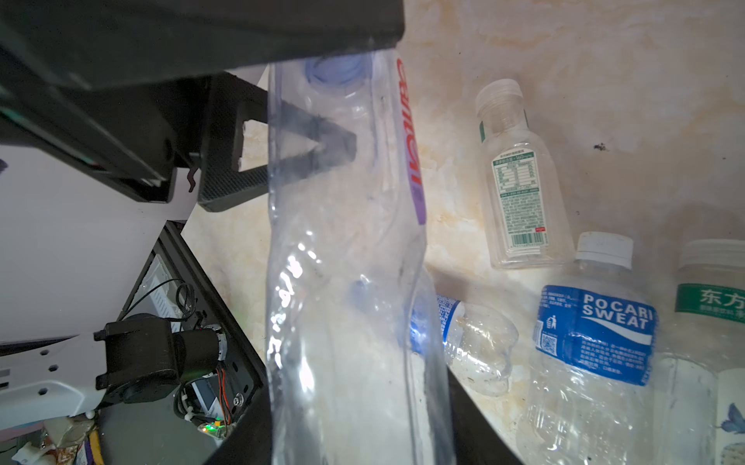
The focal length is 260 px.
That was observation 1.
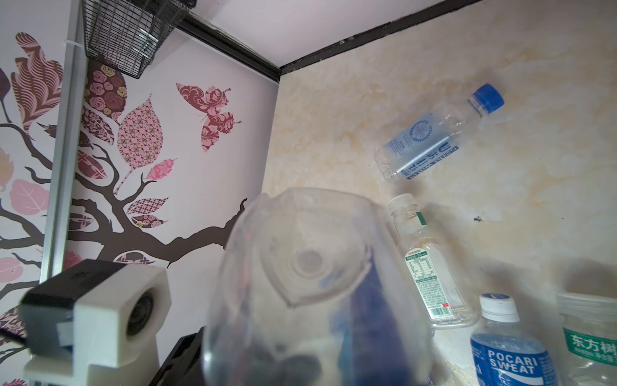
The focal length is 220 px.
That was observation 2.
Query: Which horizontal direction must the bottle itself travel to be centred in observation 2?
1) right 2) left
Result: 2) left
